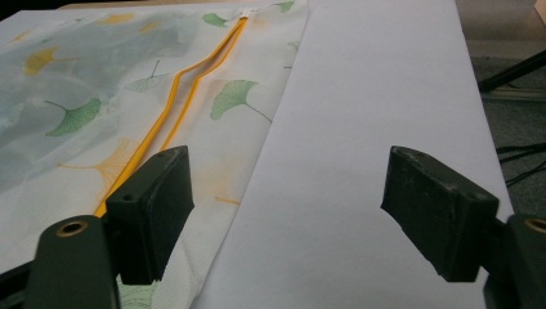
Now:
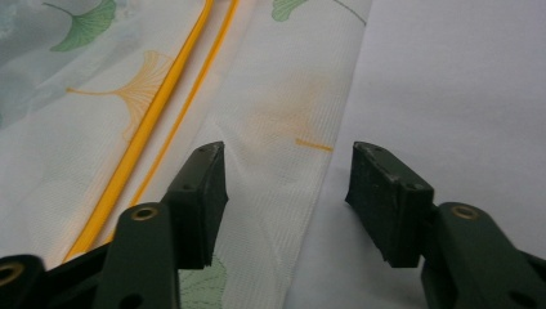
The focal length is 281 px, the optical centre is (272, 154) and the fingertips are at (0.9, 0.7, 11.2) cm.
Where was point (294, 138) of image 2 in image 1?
[214, 196]
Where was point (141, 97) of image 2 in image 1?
[113, 170]
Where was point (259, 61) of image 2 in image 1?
[199, 146]
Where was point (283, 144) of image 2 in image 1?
[206, 201]
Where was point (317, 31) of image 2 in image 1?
[239, 126]
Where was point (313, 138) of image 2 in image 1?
[227, 196]
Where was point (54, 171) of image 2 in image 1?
[39, 225]
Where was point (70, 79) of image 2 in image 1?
[59, 157]
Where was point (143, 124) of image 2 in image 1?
[112, 189]
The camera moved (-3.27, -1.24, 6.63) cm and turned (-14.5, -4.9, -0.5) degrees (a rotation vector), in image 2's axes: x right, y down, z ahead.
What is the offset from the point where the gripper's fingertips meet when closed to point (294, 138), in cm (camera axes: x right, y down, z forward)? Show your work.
In image 1: (214, 196)
Lens distortion: small
With the camera's turn undone = (214, 196) rotated by (14.5, 4.9, 0.5) degrees = (239, 124)
Shift in x = 239 - 294 = -55 px
Pixels from centre = 239 - 272 = -33 px
Depth = (focal length * move right - pixels from centre * move ahead) / shift = (281 * (-3.27) - (-33) * 6.63) / (-55) = (-918.87 - (-218.79)) / (-55) = -700.08 / (-55) = 12.7 cm
Right of the camera = (x - centre x) * depth / focal length = (294 - 272) * 12.7 / 281 = 1.0 cm
Down from the camera = (y - centre y) * depth / focal length = (138 - 154) * 12.7 / 281 = -0.7 cm
From the fingertips = (right, down, depth) - fingertips = (1.0, -0.7, 12.7) - (0.9, 0.7, 11.2) = (0.1, -1.4, 1.5) cm
Between the fingers? no
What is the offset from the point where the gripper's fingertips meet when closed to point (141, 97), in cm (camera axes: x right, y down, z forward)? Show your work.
In image 1: (113, 170)
Lens distortion: small
With the camera's turn undone = (113, 170) rotated by (14.5, 4.9, 0.5) degrees = (141, 98)
Shift in y = 98 - 97 = 1 px, too small to triangulate
Estimated depth: about 16.2 cm
Right of the camera = (x - centre x) * depth / focal length = (141 - 272) * 16.2 / 281 = -7.6 cm
Down from the camera = (y - centre y) * depth / focal length = (97 - 154) * 16.2 / 281 = -3.3 cm
From the fingertips = (right, down, depth) - fingertips = (-7.6, -3.3, 16.2) - (0.9, 0.7, 11.2) = (-8.5, -4.0, 5.0) cm
Between the fingers? no
